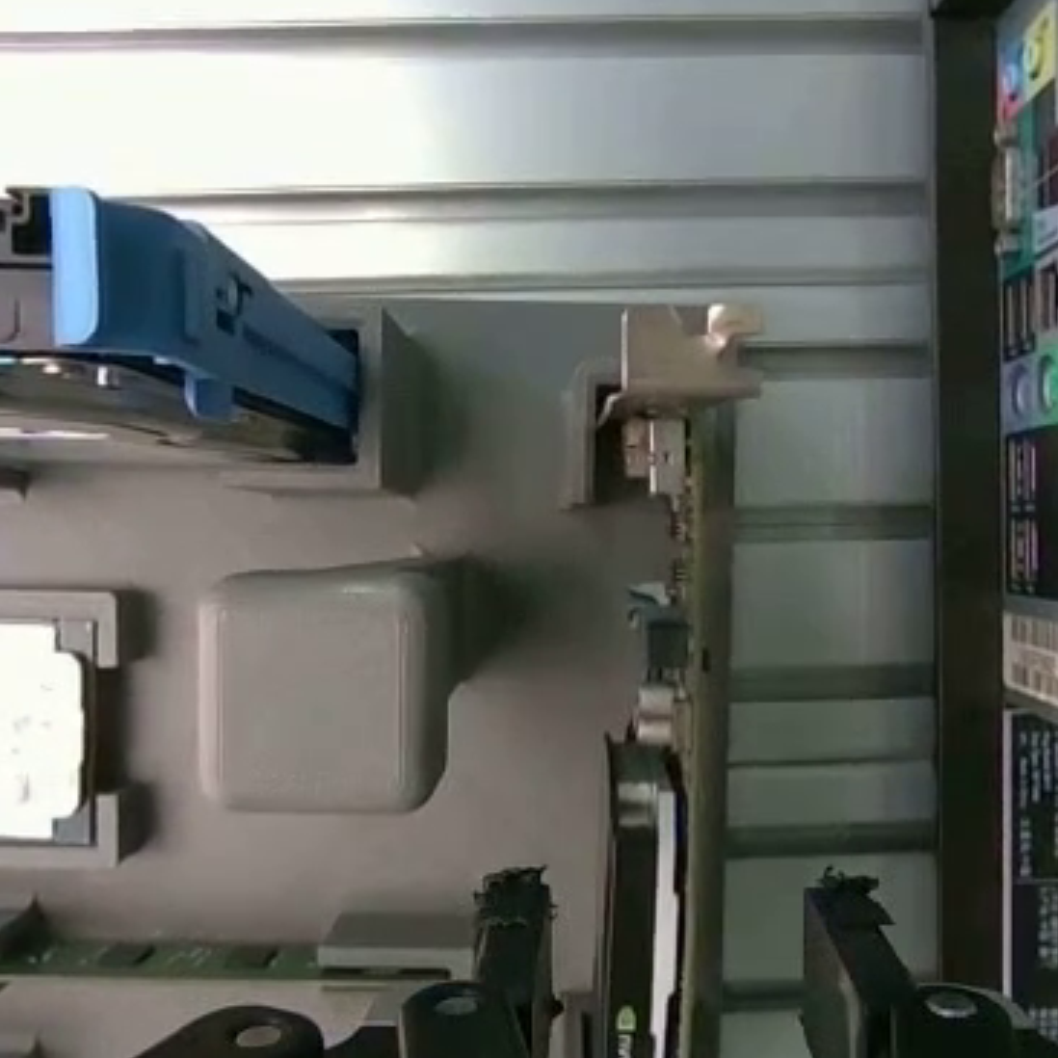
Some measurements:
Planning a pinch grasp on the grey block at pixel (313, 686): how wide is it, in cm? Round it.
Somewhere near 3 centimetres.
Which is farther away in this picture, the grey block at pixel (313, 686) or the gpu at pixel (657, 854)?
The gpu sits farther back.
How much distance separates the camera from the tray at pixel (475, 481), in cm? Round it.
Maybe 28 centimetres.
